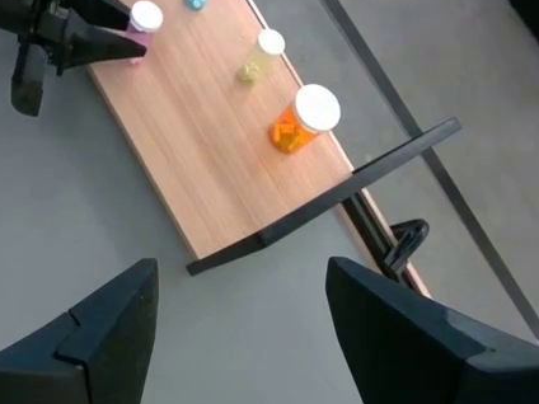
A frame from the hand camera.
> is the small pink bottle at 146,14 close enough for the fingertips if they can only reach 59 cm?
yes
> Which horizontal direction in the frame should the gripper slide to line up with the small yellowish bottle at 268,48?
right
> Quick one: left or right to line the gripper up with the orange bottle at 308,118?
right
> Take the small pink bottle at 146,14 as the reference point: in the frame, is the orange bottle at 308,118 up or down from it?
down
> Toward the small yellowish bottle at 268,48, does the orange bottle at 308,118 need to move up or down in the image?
up
